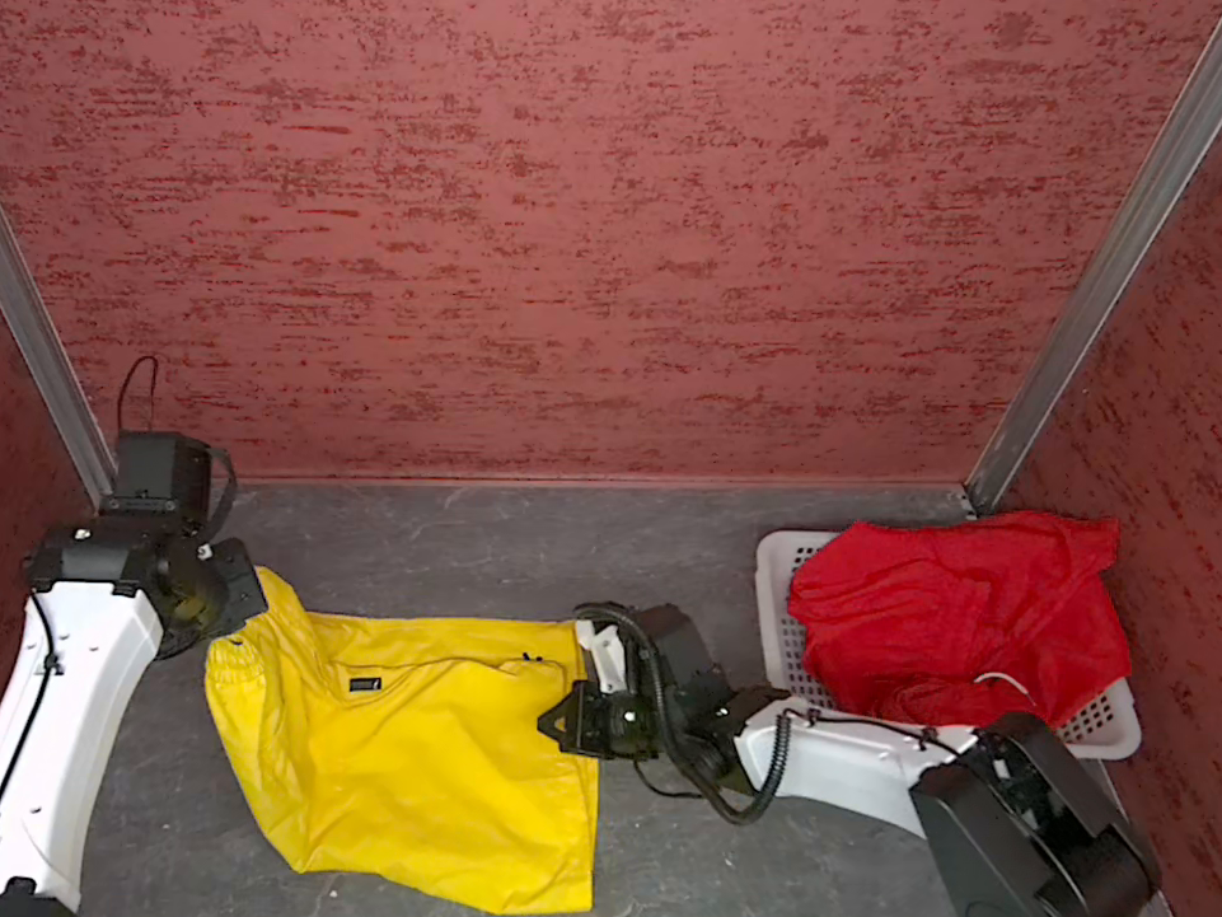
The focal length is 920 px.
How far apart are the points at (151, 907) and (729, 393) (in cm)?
87.2
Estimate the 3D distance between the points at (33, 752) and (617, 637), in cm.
45.0
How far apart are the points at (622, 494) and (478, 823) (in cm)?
51.6
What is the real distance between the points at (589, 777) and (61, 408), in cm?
77.9
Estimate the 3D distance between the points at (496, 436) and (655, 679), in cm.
55.3
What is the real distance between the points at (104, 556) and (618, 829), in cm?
59.2
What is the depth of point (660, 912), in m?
0.881
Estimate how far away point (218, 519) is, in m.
0.686
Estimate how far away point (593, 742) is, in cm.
83.1
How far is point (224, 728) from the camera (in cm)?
77.9
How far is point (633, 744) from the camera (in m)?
0.817
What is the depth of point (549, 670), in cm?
102.4
